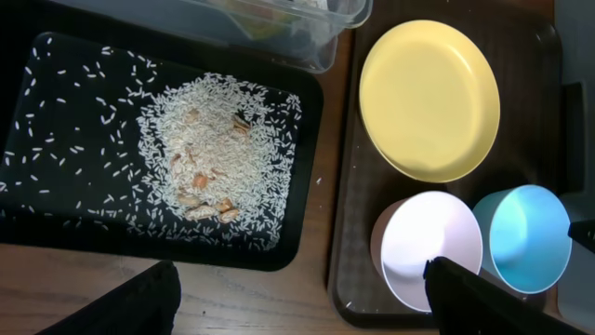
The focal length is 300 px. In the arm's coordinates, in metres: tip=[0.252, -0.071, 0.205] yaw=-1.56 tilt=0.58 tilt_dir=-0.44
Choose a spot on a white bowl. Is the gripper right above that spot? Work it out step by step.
White bowl: at (423, 247)
Where the gripper would land: (239, 214)
Error right in the picture ≈ 0.209 m
Error up in the picture ≈ -0.039 m
Picture right, in the arm's axes = (cos(yaw), sin(yaw)) = (cos(-1.56), sin(-1.56)) = (0.011, -1.000)
Picture up, in the arm's axes = (-sin(yaw), cos(yaw)) = (1.000, 0.011)
Move = error right × picture right + error up × picture up = 0.209 × (0.011, -1.000) + (-0.039) × (1.000, 0.011) = (-0.037, -0.209) m
Target = tip + move = (0.252, -0.071) + (-0.037, -0.209) = (0.215, -0.280) m
Length of the move = √((-0.037)² + (-0.209)²) = 0.212 m
Lined up (within 0.02 m)? 0.212 ≥ 0.02, so no
